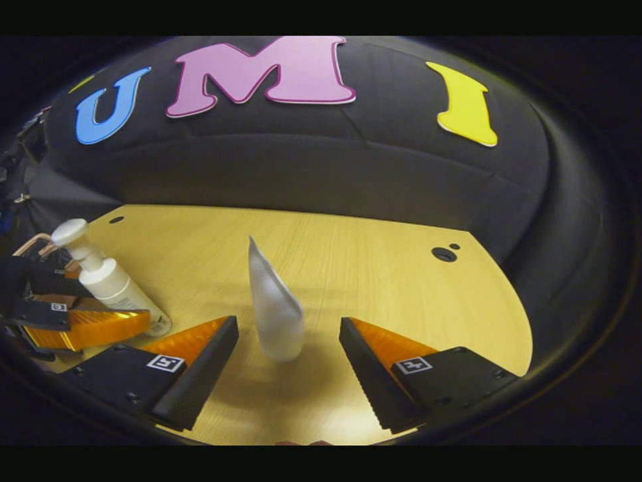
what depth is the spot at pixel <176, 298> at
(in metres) 0.192 metres
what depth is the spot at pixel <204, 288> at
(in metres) 0.216 metres
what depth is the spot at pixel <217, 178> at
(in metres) 0.403 metres
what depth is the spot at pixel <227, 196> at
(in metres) 0.443 metres
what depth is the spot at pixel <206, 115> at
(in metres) 0.271 metres
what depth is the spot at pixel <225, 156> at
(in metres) 0.359 metres
